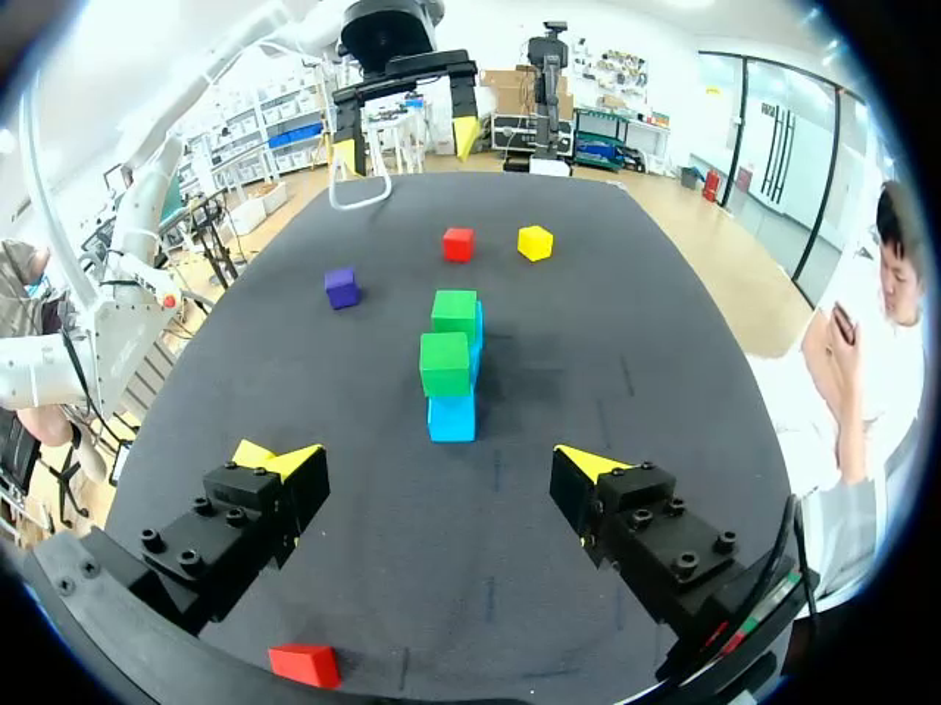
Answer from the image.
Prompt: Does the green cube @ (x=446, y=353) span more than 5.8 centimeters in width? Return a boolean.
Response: false

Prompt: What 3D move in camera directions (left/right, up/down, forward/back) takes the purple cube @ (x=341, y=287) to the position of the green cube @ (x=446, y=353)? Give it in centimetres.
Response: right by 10.8 centimeters, down by 6.2 centimeters, back by 11.0 centimeters

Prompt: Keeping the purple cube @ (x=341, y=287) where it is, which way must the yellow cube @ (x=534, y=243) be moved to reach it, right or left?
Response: left

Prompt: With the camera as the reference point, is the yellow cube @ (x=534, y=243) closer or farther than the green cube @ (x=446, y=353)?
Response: farther

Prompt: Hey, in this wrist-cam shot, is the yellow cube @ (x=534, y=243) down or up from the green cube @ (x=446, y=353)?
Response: up

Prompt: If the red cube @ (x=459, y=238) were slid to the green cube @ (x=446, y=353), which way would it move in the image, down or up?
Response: down

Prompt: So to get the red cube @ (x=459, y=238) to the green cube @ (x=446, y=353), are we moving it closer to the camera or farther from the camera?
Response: closer

